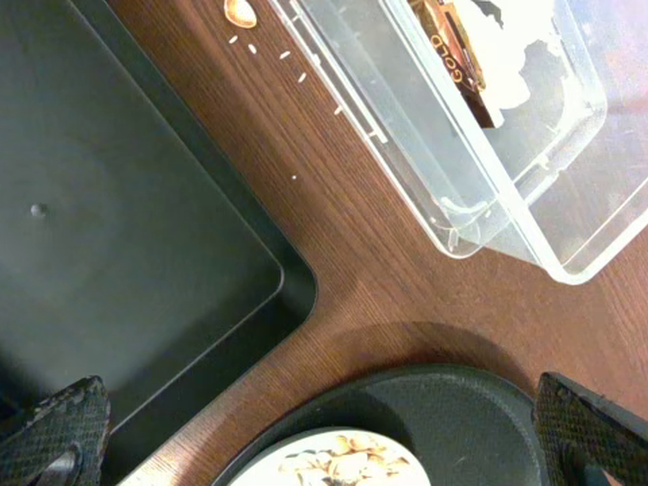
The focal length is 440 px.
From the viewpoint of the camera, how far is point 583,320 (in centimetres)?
39.8

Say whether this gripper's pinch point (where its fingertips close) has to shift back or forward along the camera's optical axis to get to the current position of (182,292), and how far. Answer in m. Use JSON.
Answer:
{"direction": "forward", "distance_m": 0.172}

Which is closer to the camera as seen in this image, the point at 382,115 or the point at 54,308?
the point at 54,308

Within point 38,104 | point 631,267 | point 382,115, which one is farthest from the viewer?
point 631,267

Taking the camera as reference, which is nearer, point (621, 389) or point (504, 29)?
point (504, 29)

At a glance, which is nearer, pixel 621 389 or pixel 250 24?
pixel 250 24

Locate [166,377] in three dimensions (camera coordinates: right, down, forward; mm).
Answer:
(-98, 84, 272)

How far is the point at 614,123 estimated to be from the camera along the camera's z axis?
12.87 inches

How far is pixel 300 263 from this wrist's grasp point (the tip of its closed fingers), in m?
0.164

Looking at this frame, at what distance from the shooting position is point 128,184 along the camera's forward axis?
24.8cm

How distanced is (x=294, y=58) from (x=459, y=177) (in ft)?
0.417

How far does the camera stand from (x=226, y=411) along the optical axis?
0.951 feet

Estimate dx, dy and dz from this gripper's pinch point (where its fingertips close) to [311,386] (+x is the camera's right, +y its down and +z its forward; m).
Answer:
(-0.008, 0.068, 0.215)

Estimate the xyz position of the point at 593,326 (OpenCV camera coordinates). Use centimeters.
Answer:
(25.0, 7.7, 40.4)

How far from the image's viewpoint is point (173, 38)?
24.6 centimetres

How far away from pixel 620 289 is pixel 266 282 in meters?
0.342

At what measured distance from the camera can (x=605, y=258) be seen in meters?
0.242

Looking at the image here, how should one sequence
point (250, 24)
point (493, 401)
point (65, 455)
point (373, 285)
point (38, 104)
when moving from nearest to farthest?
point (65, 455), point (38, 104), point (250, 24), point (373, 285), point (493, 401)

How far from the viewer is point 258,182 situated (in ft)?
0.902

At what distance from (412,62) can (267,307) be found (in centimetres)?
16.8

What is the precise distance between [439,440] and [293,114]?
0.278 meters

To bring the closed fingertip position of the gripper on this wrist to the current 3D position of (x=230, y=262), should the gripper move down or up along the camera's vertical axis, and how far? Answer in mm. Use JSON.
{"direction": "up", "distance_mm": 22}

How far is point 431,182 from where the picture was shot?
0.309 metres

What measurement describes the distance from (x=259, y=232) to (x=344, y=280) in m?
0.071

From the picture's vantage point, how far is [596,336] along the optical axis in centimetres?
40.7

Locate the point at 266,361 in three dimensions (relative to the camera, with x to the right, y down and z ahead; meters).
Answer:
(-0.039, 0.079, 0.294)
